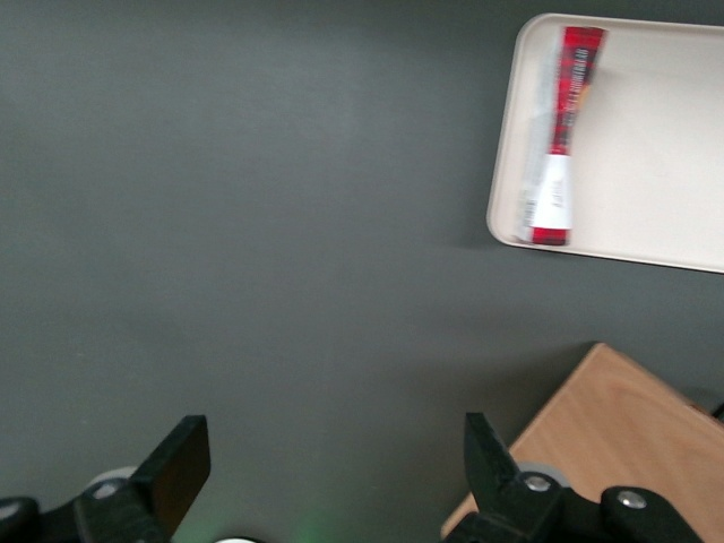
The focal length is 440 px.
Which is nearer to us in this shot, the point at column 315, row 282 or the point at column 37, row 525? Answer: The point at column 37, row 525.
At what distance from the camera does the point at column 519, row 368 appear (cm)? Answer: 58 cm.
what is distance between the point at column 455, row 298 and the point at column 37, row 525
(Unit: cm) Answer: 51 cm.
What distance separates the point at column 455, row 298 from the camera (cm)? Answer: 57 cm.
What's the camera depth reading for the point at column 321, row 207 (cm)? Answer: 57 cm.
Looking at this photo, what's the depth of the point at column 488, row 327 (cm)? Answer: 57 cm.
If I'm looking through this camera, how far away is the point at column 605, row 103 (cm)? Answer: 51 cm.
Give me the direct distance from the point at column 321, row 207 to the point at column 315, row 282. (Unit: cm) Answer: 10 cm.
